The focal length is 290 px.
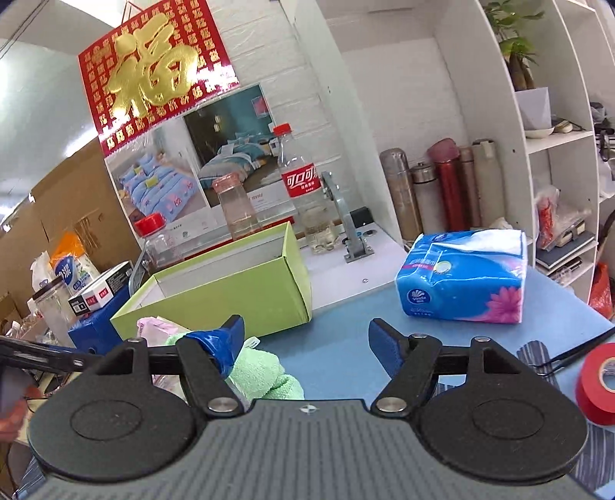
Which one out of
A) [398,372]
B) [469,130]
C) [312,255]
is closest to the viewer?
[398,372]

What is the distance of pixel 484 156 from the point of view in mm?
493

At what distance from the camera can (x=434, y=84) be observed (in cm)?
54.5

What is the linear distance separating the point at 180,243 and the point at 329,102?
42.1 cm

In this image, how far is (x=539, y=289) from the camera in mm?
237

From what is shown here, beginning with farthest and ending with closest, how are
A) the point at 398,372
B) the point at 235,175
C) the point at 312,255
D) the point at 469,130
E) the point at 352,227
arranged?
the point at 469,130 > the point at 312,255 > the point at 235,175 > the point at 352,227 > the point at 398,372

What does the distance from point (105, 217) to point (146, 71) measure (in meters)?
0.365

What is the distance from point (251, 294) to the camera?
31.6 cm

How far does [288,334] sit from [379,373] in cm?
13.8

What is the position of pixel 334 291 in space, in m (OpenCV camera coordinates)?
(0.033, 0.052, 0.383)

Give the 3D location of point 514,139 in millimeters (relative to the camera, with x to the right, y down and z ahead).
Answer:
(405, -224, 431)

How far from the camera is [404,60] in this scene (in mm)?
525

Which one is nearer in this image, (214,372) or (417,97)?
(214,372)

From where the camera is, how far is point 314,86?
53.9 centimetres

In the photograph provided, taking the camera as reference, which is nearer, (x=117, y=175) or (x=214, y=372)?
(x=214, y=372)

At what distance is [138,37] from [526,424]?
0.805 m

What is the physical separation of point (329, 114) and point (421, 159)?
9.27 inches

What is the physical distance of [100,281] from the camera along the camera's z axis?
453 millimetres

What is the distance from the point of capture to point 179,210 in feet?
1.914

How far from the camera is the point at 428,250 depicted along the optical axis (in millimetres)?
285

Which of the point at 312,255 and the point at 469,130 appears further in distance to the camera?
the point at 469,130

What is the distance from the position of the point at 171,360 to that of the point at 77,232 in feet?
2.495

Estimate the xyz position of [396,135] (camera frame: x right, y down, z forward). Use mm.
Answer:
(194, -262, 588)
